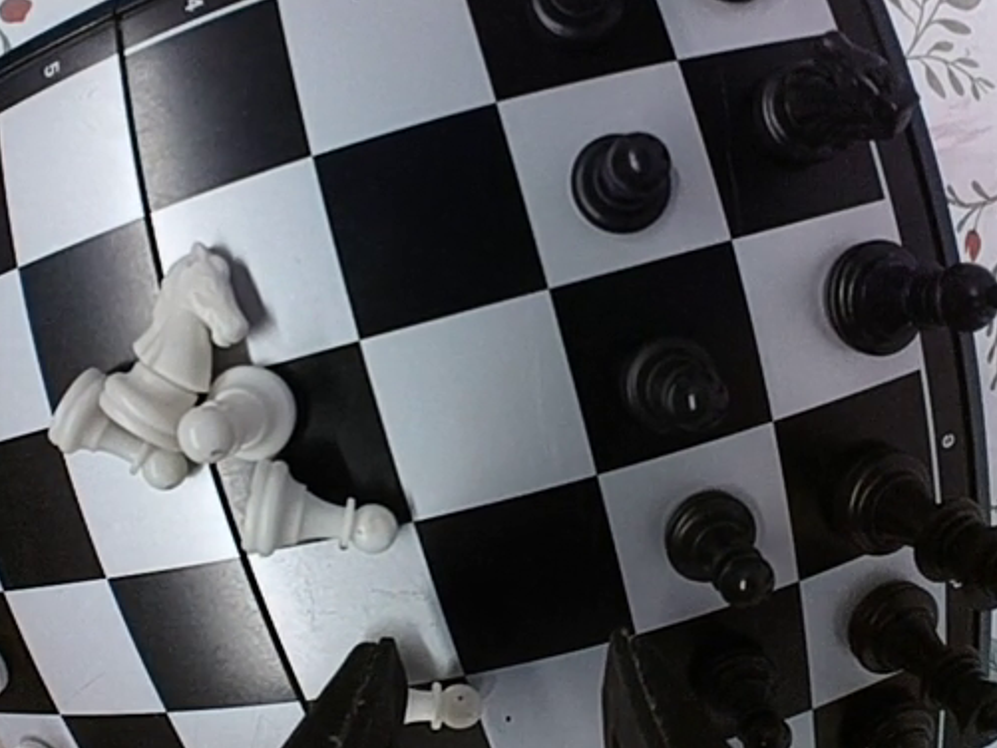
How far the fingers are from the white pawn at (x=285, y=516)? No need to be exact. 4 cm away.
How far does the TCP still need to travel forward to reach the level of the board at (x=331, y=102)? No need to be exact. Around 5 cm forward.
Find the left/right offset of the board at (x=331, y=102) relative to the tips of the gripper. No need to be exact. Around 3 cm left.
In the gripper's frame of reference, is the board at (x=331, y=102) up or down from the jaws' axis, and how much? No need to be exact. The gripper should go 7 cm up.
